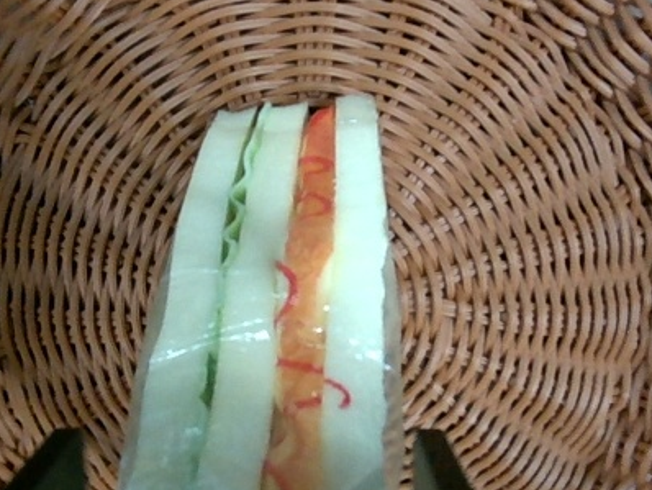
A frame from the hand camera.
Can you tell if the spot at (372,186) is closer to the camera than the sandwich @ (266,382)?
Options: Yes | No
No
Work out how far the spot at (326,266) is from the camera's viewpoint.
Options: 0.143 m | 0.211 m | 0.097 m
0.143 m
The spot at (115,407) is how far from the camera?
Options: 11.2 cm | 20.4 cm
20.4 cm
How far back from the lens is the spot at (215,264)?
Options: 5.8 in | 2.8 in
5.8 in
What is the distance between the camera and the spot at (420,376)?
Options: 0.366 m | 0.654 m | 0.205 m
0.205 m
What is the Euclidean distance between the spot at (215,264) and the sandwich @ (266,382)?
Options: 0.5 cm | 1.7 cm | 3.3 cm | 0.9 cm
3.3 cm
